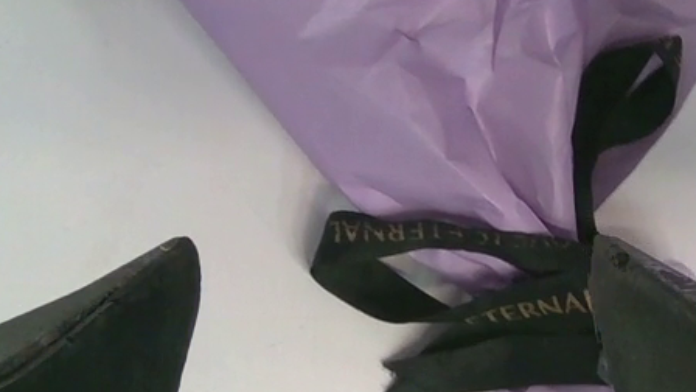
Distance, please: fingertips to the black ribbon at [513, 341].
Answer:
0.17m
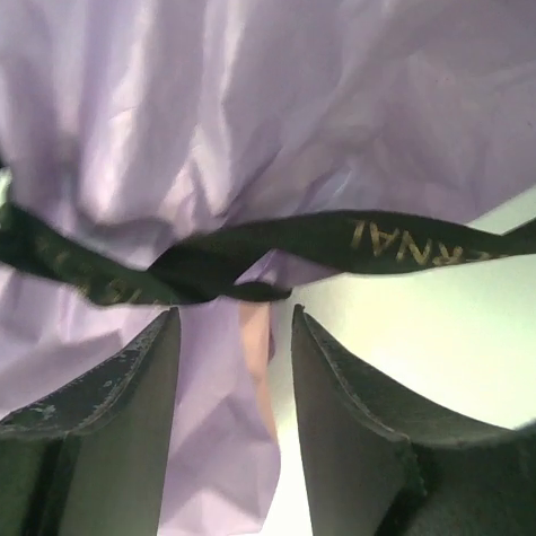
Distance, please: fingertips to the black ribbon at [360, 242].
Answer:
0.05m
